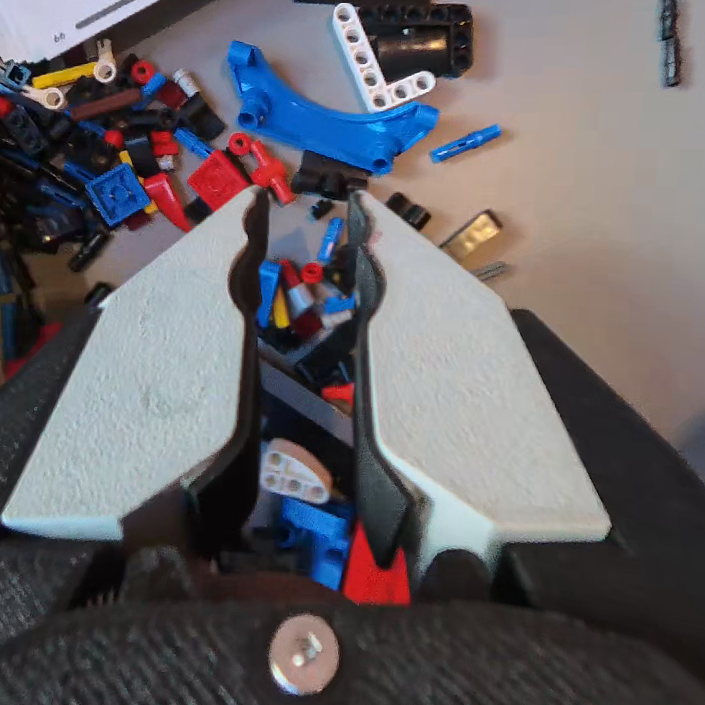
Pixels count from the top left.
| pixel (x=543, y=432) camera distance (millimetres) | 79 |
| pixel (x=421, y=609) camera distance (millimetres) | 59 |
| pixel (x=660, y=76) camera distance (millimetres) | 200 |
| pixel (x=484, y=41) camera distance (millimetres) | 193 |
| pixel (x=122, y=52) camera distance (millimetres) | 182 |
